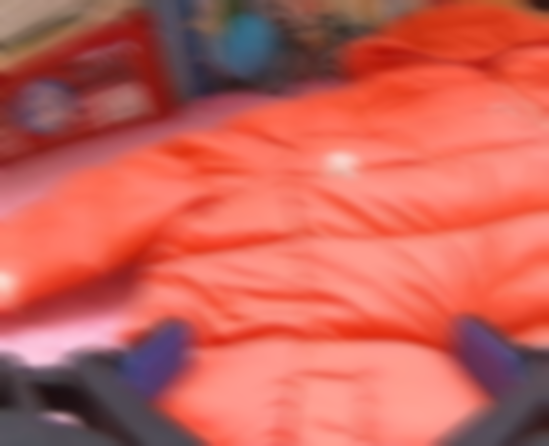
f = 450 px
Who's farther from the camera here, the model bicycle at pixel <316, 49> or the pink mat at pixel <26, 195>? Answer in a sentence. The model bicycle is deeper.
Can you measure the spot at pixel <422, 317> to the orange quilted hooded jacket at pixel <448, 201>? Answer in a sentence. It's about 7 centimeters.
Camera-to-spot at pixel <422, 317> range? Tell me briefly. Estimated at 14 centimeters.
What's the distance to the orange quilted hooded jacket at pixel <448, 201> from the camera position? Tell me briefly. Maybe 19 centimeters.
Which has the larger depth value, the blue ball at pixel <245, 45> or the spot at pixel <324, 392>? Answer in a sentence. The blue ball at pixel <245, 45>, it's more distant.
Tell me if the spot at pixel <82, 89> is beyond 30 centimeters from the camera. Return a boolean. true
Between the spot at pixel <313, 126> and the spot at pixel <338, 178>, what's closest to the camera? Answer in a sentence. The spot at pixel <338, 178> is closer.
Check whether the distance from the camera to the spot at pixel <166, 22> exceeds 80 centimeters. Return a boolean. false
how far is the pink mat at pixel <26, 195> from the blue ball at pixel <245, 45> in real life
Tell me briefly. 30 centimeters or so.
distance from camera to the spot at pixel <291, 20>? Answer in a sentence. It's about 51 centimeters away.
